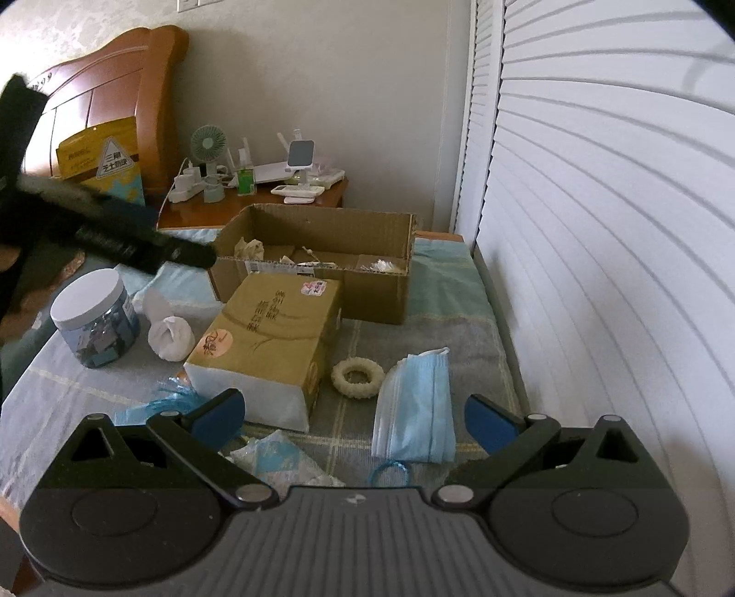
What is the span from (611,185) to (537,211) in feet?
0.431

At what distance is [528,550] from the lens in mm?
38

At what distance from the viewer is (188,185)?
2.805ft

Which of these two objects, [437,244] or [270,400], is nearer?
[270,400]

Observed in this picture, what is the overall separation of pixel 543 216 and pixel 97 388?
484 mm

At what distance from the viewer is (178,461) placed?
2.49 inches

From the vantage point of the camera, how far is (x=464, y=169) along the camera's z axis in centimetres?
87.7

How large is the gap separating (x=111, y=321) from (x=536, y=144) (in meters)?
0.487

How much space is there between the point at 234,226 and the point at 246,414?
0.260 metres

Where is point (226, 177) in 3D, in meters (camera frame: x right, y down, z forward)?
(-0.399, -0.424, 0.946)

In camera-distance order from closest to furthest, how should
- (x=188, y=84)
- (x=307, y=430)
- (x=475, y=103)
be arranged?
(x=307, y=430), (x=475, y=103), (x=188, y=84)

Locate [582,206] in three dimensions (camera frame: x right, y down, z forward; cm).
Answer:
(17.2, -8.2, 21.0)

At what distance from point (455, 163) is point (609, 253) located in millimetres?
858

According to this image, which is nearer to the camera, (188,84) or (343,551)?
(343,551)

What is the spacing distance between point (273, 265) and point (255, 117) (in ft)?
2.756

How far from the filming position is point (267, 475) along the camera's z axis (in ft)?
0.664

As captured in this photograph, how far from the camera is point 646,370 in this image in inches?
5.20

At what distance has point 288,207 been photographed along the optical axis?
0.443 m

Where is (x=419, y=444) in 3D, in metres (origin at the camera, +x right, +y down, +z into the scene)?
(0.044, 0.090, 0.226)

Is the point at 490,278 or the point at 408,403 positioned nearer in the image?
the point at 408,403

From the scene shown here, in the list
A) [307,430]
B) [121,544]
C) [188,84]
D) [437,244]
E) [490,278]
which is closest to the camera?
[121,544]

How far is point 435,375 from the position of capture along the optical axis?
25.2 centimetres

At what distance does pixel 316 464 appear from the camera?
21.8 centimetres
